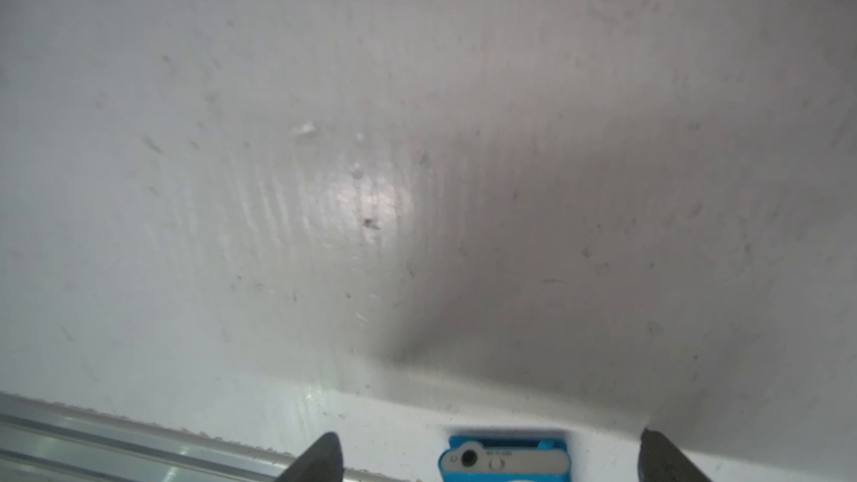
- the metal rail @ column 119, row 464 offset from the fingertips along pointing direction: 0.031 meters
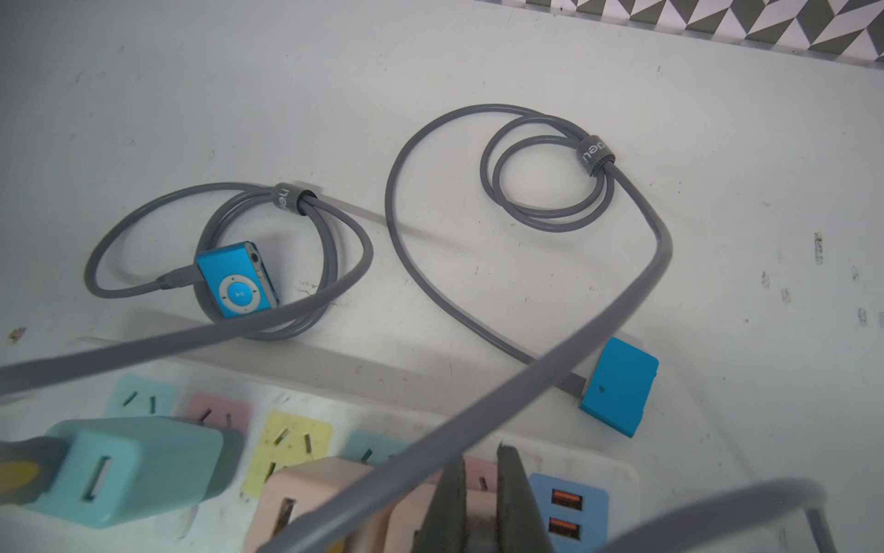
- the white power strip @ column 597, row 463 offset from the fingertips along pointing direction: 0.038 meters
